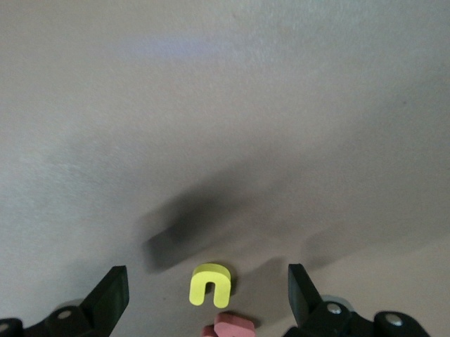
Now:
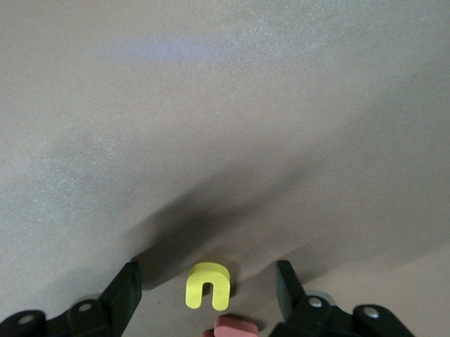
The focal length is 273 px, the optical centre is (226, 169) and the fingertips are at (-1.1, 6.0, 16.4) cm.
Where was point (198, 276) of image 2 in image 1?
[202, 276]
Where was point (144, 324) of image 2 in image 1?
[150, 318]
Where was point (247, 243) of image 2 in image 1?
[249, 241]
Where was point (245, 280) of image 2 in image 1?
[245, 280]
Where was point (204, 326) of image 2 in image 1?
[206, 322]
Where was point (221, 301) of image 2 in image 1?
[222, 299]
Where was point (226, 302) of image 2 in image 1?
[227, 300]
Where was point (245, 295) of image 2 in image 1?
[245, 294]
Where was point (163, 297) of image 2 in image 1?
[168, 293]
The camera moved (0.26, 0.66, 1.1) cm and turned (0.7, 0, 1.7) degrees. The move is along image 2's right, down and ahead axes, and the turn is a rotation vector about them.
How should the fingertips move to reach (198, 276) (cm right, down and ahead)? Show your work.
Match in image 1: (202, 276)
Lens distortion: small
Without the rotation = (202, 276) rotated by (-0.7, 0, -1.7) degrees = (205, 281)
Parallax in x = 205 - 198 = 7 px, too small to triangulate
Depth by eye ≈ 14.2 cm
Right of the camera = (x - centre x) × depth / focal length = (198 - 226) × 14.2 / 273 = -1.5 cm
Down from the camera = (y - centre y) × depth / focal length = (276 - 169) × 14.2 / 273 = 5.6 cm
Offset = (right, down, depth) - fingertips = (-1.5, 5.6, 14.2) - (-1.1, 6.0, 16.4) = (-0.4, -0.4, -2.2) cm
Would the fingertips close on that exact spot? yes
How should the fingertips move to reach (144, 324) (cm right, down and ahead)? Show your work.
Match in image 1: (150, 318)
Lens distortion: small
Without the rotation = (150, 318) rotated by (-0.7, 0, -1.7) degrees = (154, 325)
Parallax in x = 154 - 144 = 10 px
Pixels from centre = 154 - 226 = -72 px
Depth = (focal length × move right - pixels from centre × move ahead) / parallax = (273 × 0.26 - (-72) × 1.1) / 10 = (70.98 - (-79.2)) / 10 = 150.18 / 10 = 15.0 cm
Right of the camera = (x - centre x) × depth / focal length = (144 - 226) × 15.0 / 273 = -4.5 cm
Down from the camera = (y - centre y) × depth / focal length = (324 - 169) × 15.0 / 273 = 8.5 cm
Offset = (right, down, depth) - fingertips = (-4.5, 8.5, 15.0) - (-1.1, 6.0, 16.4) = (-3.4, 2.5, -1.4) cm
Would the fingertips close on that exact spot? no
